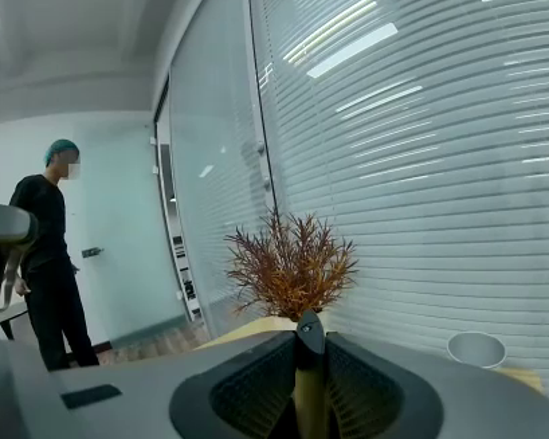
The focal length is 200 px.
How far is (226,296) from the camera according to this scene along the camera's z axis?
948 mm

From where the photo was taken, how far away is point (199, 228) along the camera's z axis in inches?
43.25

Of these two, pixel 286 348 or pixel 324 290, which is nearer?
pixel 286 348

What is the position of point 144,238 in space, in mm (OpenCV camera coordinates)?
(-1483, 192, 2174)

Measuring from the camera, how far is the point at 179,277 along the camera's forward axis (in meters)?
2.340

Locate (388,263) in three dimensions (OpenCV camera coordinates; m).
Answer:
(0.207, 0.081, 0.325)

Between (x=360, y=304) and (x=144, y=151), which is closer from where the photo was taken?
(x=360, y=304)

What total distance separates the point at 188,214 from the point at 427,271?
125.3 cm

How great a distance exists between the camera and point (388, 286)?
33.0cm

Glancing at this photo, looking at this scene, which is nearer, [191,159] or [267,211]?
[267,211]

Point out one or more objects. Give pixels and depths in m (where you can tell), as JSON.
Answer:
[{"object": "slim remote control", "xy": [308, 392], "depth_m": 0.088}, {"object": "person", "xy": [48, 255]}]

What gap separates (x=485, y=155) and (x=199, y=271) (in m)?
1.394

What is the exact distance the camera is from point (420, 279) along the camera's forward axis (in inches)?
10.98

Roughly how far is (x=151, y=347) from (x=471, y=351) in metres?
2.719

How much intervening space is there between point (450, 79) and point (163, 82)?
2184 millimetres

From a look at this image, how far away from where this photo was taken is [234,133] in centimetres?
66.9

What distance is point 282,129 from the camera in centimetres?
49.5

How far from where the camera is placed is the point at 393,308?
325mm
